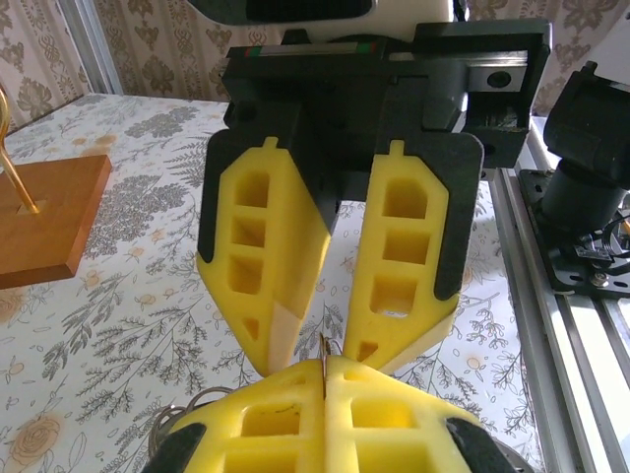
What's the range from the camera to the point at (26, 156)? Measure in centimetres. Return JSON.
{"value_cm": 53.5}

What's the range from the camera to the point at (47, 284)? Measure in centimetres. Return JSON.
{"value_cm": 34.6}

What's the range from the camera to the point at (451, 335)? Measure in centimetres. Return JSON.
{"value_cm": 30.0}

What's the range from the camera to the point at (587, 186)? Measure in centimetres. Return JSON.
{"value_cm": 34.0}

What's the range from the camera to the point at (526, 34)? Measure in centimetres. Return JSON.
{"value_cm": 9.9}

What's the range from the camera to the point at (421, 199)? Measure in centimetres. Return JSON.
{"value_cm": 9.6}

